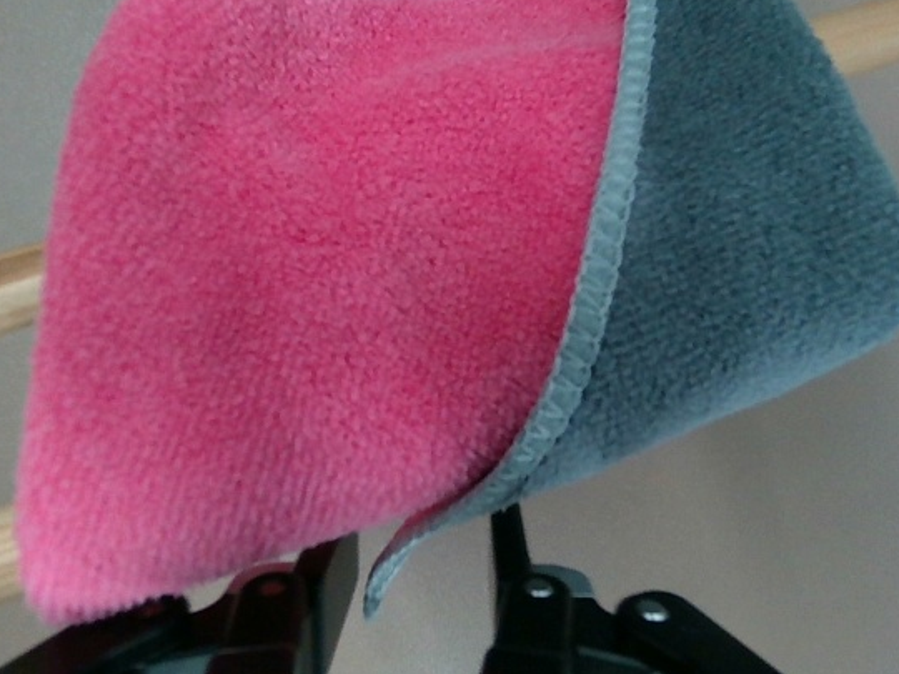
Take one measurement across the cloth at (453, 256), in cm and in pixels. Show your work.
Physical size ≈ 13.5 cm
Endpoints: (41, 325), (893, 183)
Apparent size = sqrt((893 - 41)^2 + (325 - 183)^2) = 864 px
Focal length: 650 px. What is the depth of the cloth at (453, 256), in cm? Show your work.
Distance = focal length * physical size / apparent size = 650 * 13.5 / 864 = 10.2 cm
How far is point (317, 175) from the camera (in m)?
0.108
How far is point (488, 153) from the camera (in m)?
0.110
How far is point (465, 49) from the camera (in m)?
0.123
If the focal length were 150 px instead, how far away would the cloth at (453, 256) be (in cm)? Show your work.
Distance = focal length * physical size / apparent size = 150 * 13.5 / 864 = 2.3 cm
